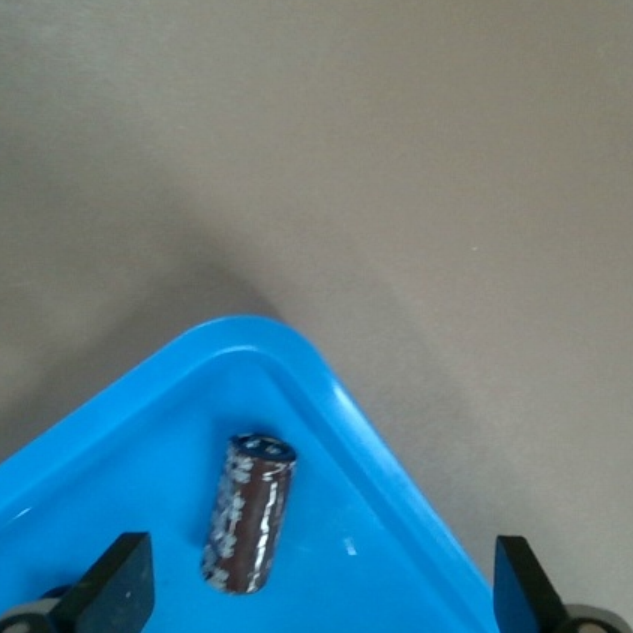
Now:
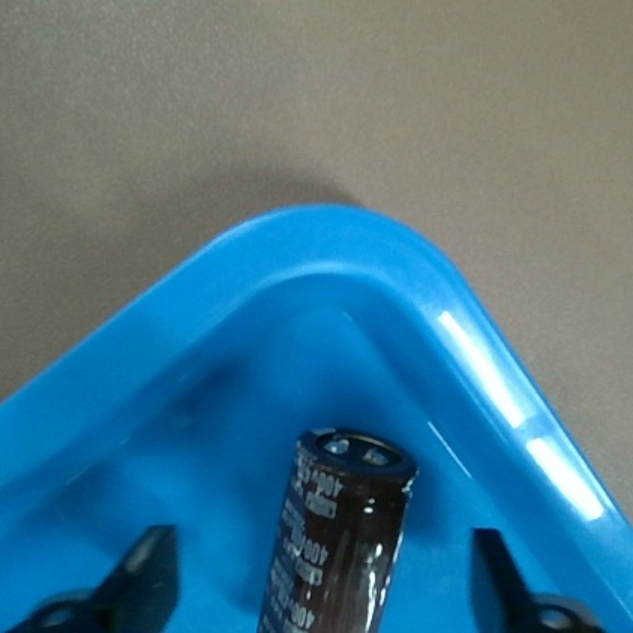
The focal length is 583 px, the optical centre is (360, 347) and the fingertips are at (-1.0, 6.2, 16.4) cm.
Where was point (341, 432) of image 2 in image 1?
[254, 436]
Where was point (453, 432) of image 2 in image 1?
[324, 439]
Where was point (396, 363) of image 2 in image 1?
[290, 399]
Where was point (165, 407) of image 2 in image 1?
[143, 426]
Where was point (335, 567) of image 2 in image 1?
[249, 510]
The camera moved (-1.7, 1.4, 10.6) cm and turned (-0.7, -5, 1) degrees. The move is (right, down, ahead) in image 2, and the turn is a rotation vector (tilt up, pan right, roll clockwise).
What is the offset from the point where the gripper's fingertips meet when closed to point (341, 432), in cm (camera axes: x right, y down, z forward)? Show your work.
Same point in image 1: (254, 436)
Lens distortion: small, but the shift is too small to rely on once the turn is undone
Depth by eye ≈ 14.8 cm
Right of the camera = (x − centre x) × depth ÷ focal length = (341 − 360) × 14.8 ÷ 583 = -0.5 cm
Down from the camera = (y − centre y) × depth ÷ focal length = (432 − 347) × 14.8 ÷ 583 = 2.2 cm
Offset = (right, down, depth) − fingertips = (-0.5, 2.2, 14.8) − (-1.0, 6.2, 16.4) = (0.5, -4.0, -1.6) cm
Would the fingertips close on that exact spot? no
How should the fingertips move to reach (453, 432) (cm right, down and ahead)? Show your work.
Same point in image 1: (324, 439)
Lens distortion: small
With the camera's turn undone = (324, 439) rotated by (0.7, 5, -1) degrees = (376, 432)
Disparity in x = 376 − 453 = -77 px
Pixels from centre = 376 − 360 = 16 px
Depth = (focal length × move right − pixels from centre × move ahead) ÷ disparity = (583 × (-1.7) − 16 × 10.6) ÷ (-77) = (-991.1 − 169.6) ÷ (-77) = -1160.7 ÷ (-77) = 15.1 cm
Right of the camera = (x − centre x) × depth ÷ focal length = (453 − 360) × 15.1 ÷ 583 = 2.4 cm
Down from the camera = (y − centre y) × depth ÷ focal length = (432 − 347) × 15.1 ÷ 583 = 2.2 cm
Offset = (right, down, depth) − fingertips = (2.4, 2.2, 15.1) − (-1.0, 6.2, 16.4) = (3.4, -4.0, -1.3) cm
Would the fingertips close on that exact spot? no
